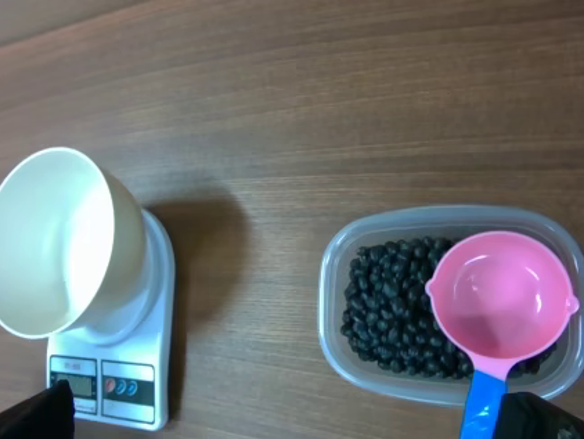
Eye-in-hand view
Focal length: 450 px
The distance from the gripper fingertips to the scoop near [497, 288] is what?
8.8 inches.
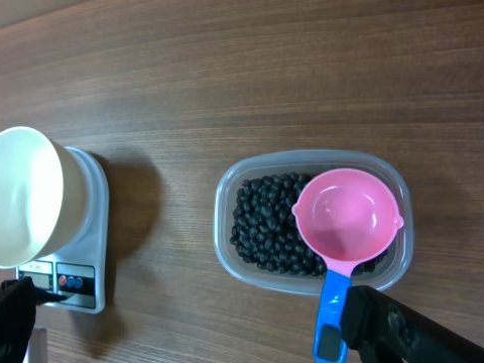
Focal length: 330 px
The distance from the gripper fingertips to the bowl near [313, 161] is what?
8.8 inches.
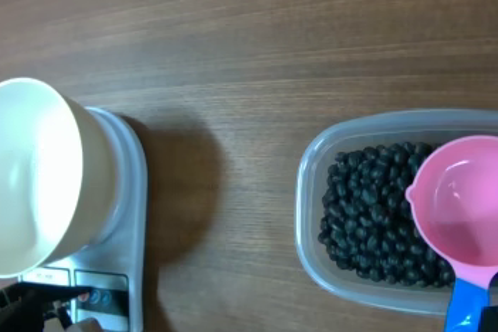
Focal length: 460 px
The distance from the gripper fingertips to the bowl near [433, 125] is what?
8.9 inches.
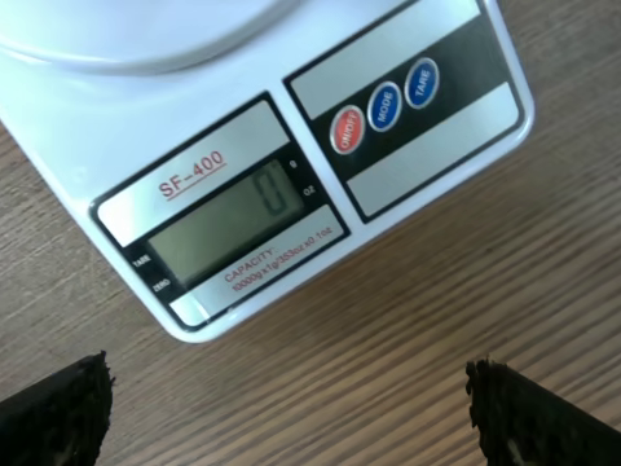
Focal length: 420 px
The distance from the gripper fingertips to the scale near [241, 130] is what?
3.1 inches.
